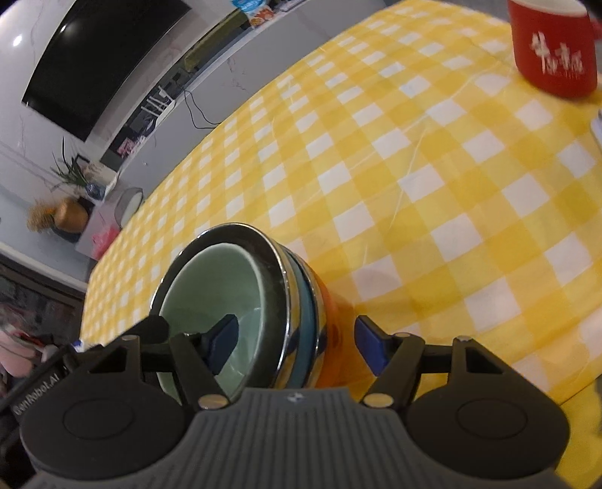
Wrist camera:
(1) At what distance from the camera does pixel (356, 20) appear, in cm?
Solution: 117.9 cm
(2) Which one is more in the foreground, pixel (505, 175) or pixel (188, 370)?
Solution: Pixel (188, 370)
(3) How do the green bowl and pixel (359, 239) compare, which is closer to the camera? Not visible? Then just say unknown.
Solution: The green bowl
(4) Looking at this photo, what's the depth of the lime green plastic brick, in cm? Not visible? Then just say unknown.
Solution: unknown
